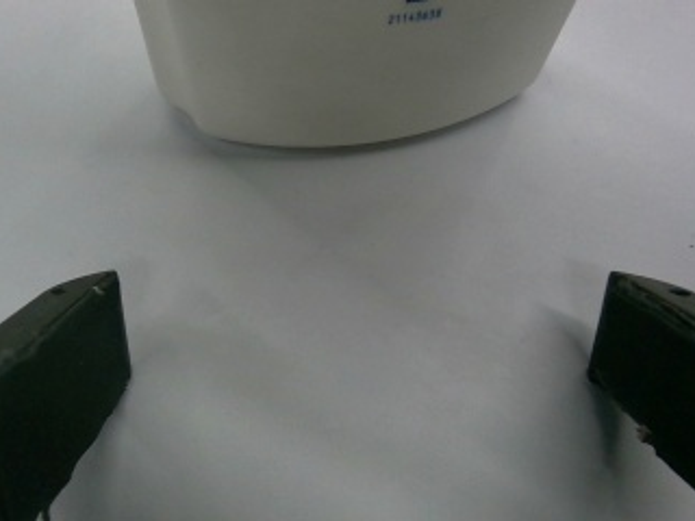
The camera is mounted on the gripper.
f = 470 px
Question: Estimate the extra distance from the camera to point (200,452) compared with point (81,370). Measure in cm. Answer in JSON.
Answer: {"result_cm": 2.0}

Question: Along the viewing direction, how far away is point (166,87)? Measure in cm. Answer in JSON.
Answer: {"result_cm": 11.2}

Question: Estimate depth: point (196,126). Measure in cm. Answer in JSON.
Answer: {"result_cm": 12.1}

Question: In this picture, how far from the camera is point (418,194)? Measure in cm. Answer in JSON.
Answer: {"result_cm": 11.5}

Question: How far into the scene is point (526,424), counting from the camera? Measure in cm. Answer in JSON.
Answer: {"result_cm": 9.4}

